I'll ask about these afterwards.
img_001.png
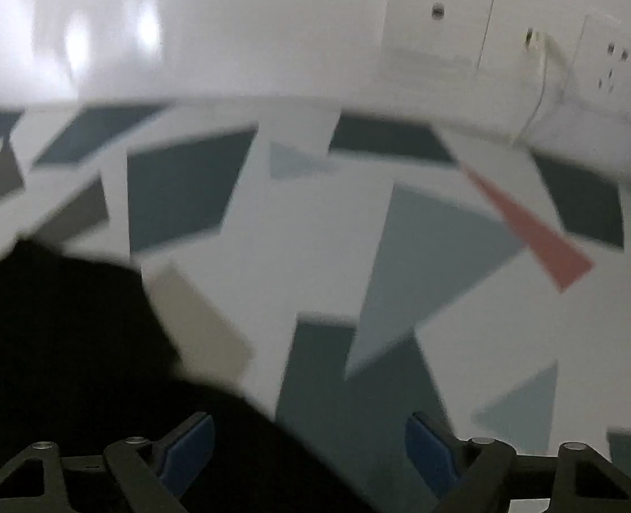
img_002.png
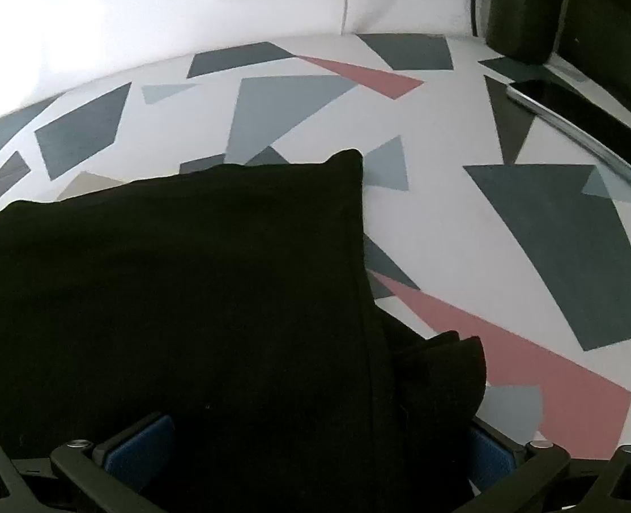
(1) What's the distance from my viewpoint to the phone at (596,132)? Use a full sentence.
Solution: The phone at (596,132) lies at roughly 279 millimetres from the camera.
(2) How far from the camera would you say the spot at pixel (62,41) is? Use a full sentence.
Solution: The range from the camera to the spot at pixel (62,41) is 376 millimetres.
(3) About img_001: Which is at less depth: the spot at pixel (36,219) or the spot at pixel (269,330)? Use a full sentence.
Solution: The nearer to the camera, of the spot at pixel (36,219) and the spot at pixel (269,330), is the spot at pixel (269,330).
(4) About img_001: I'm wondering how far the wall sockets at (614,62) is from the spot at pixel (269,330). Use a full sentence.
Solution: The actual distance between the spot at pixel (269,330) and the wall sockets at (614,62) is close to 381 millimetres.
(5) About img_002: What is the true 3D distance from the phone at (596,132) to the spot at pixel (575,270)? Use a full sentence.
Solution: The 3D distance between the phone at (596,132) and the spot at pixel (575,270) comes to 161 millimetres.
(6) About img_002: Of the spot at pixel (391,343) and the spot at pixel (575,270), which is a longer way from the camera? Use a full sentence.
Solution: Ranking the spot at pixel (391,343) and the spot at pixel (575,270) by depth, the farther comes out as the spot at pixel (575,270).
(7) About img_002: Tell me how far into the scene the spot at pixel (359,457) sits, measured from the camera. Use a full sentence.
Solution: The spot at pixel (359,457) is at a depth of 119 millimetres.
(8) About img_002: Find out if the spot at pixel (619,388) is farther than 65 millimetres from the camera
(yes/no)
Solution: yes
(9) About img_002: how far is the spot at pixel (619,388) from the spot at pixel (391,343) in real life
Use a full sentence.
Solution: Measured in 3D, the distance from the spot at pixel (391,343) to the spot at pixel (619,388) is 117 millimetres.
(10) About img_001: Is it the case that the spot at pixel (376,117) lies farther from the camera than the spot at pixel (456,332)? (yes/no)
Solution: yes
